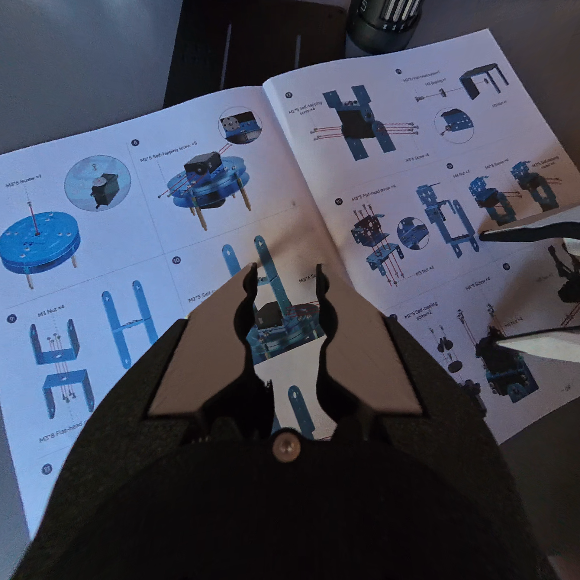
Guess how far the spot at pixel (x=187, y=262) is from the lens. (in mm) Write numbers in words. One hundred fifty-three millimetres
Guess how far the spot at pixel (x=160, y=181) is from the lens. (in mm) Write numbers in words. One hundred sixty-one millimetres
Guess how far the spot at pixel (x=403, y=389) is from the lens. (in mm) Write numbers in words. Sixty-eight millimetres
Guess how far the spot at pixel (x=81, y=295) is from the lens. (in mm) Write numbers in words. One hundred forty-four millimetres
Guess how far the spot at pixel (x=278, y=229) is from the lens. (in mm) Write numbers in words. One hundred sixty-one millimetres
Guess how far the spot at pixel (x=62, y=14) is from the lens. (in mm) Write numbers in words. One hundred eighty-one millimetres
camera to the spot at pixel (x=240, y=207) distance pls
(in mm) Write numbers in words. One hundred sixty-two millimetres
